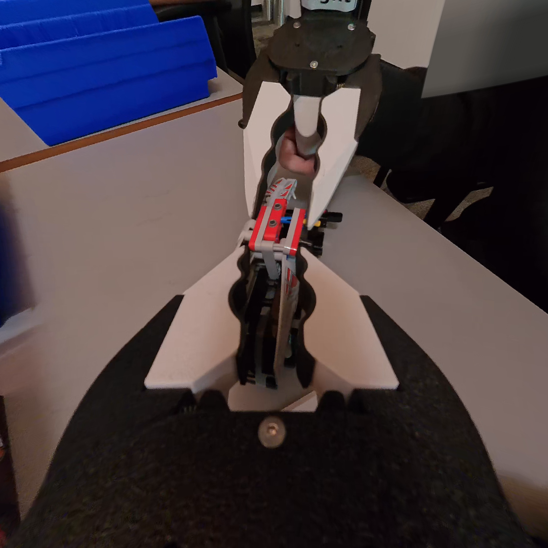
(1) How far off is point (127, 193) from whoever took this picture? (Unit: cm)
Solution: It's 29.2 centimeters away.
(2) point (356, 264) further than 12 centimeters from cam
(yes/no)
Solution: Yes
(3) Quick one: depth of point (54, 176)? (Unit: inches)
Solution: 11.9 inches or so.
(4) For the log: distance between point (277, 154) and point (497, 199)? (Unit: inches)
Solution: 11.4 inches
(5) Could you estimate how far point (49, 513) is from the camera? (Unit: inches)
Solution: Around 1.7 inches.
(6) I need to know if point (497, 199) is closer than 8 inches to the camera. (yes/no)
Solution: No
